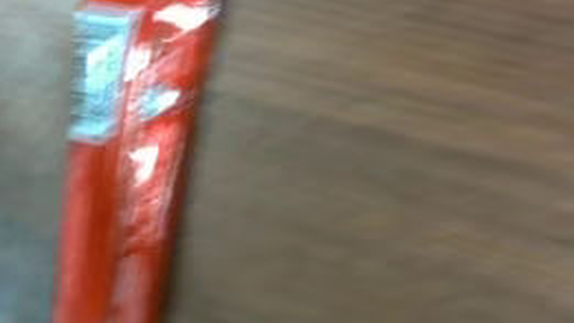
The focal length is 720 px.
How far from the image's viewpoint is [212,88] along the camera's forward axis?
178mm

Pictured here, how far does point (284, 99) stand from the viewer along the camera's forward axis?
17.6cm

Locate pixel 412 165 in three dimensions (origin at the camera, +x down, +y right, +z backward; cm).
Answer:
(0.1, 2.7, -17.2)

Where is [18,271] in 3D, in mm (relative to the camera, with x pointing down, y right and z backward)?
(31, -75, -191)

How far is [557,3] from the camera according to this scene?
165mm

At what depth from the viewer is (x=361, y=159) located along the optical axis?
174 millimetres

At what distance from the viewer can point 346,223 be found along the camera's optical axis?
17.6cm

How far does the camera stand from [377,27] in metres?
0.171

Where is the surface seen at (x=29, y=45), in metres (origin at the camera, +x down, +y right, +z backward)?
(-0.032, -0.069, -0.184)

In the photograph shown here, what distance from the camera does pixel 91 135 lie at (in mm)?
176

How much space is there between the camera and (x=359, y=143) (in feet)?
0.570

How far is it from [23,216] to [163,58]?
61 millimetres

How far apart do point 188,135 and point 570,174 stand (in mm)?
84

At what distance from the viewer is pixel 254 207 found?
0.587 ft

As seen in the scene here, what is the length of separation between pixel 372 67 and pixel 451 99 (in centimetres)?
1.8

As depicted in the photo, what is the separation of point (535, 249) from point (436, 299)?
0.023 m

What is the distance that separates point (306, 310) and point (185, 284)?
31 millimetres
